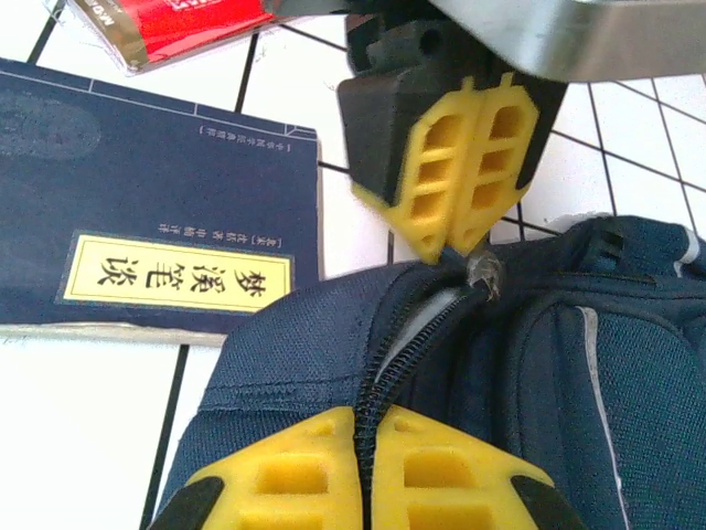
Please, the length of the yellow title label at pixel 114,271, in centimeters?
9.4cm
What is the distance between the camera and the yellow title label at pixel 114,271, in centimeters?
18.5cm
